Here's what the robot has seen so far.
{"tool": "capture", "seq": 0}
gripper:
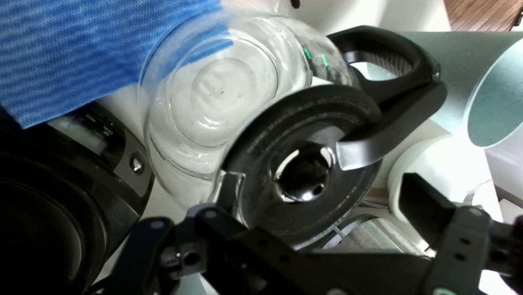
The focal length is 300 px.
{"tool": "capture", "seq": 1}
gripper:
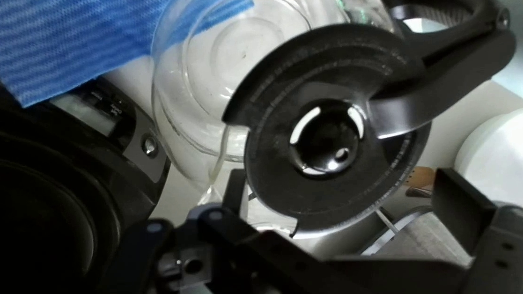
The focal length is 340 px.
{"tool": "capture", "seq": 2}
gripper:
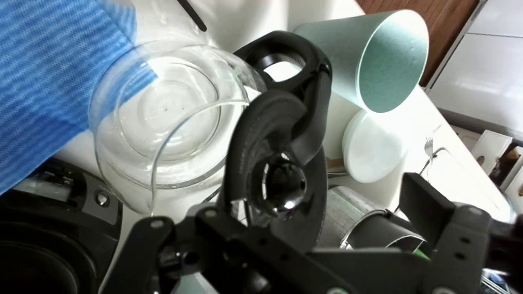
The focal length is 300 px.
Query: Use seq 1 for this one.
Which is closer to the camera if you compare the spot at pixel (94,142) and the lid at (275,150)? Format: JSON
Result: {"answer": "lid at (275,150)"}
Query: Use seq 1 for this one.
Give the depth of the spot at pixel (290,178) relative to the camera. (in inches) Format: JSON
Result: {"answer_in": 5.9}
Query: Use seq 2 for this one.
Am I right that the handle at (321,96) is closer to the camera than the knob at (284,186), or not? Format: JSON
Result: {"answer": false}
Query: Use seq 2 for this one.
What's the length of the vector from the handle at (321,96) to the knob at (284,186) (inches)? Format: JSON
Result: {"answer_in": 3.2}
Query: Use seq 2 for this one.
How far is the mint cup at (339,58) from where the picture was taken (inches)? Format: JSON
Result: {"answer_in": 10.3}
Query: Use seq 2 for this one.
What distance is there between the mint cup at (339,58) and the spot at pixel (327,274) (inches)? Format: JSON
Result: {"answer_in": 8.7}
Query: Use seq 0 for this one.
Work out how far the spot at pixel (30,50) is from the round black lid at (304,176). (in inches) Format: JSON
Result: {"answer_in": 7.1}
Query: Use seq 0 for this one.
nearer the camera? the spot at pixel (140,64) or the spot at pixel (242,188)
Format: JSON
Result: {"answer": "spot at pixel (242,188)"}
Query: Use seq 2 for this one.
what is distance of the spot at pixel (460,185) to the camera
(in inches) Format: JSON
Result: {"answer_in": 29.3}
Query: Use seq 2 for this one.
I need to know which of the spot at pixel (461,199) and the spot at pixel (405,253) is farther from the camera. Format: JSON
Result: {"answer": "spot at pixel (461,199)"}
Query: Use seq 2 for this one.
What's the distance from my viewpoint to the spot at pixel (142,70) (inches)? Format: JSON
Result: {"answer_in": 10.3}
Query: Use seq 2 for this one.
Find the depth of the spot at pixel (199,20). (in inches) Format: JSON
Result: {"answer_in": 11.0}
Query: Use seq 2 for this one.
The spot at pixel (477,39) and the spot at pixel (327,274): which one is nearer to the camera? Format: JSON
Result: {"answer": "spot at pixel (327,274)"}
